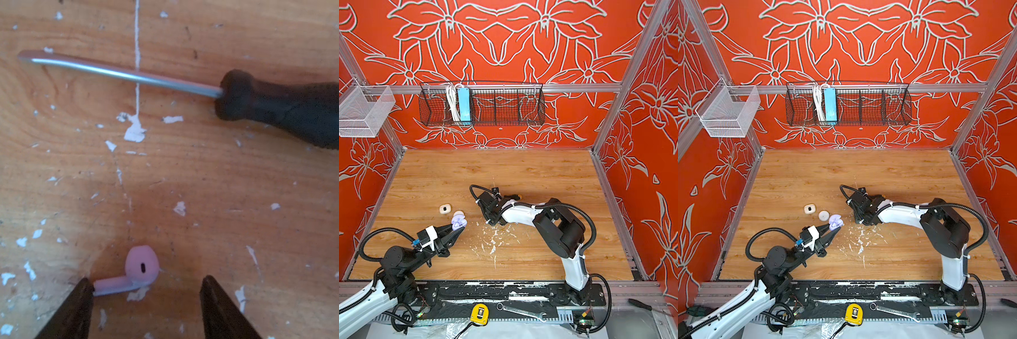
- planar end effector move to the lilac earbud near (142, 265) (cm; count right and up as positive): (-0.2, 0.6)
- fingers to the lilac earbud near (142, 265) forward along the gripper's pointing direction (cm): 0.6
